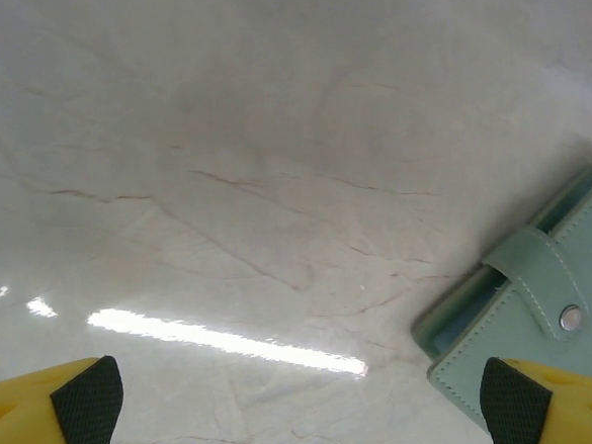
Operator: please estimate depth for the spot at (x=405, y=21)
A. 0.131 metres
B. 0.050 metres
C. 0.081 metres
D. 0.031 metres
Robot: A. 0.131 metres
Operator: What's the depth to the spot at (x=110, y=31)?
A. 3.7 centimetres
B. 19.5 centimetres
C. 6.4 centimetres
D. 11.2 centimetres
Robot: D. 11.2 centimetres
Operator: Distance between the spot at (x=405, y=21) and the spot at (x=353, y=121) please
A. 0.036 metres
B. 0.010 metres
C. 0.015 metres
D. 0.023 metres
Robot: A. 0.036 metres
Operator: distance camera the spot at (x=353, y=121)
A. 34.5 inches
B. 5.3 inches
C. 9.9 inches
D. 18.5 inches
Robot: B. 5.3 inches
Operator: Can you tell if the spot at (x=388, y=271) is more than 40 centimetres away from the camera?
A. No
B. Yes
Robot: A. No
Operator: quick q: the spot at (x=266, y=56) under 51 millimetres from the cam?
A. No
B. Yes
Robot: A. No
